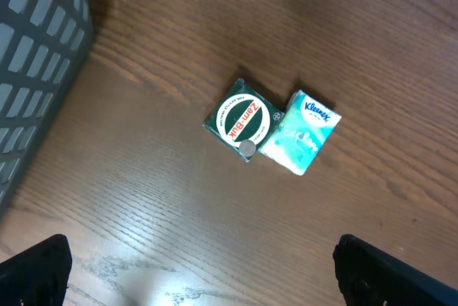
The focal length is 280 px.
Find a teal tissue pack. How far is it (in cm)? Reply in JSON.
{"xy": [293, 145], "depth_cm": 28.0}
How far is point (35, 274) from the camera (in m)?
0.08
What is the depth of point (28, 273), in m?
0.08
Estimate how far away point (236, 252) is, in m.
0.32
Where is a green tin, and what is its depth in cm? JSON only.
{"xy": [243, 120], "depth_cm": 28.5}
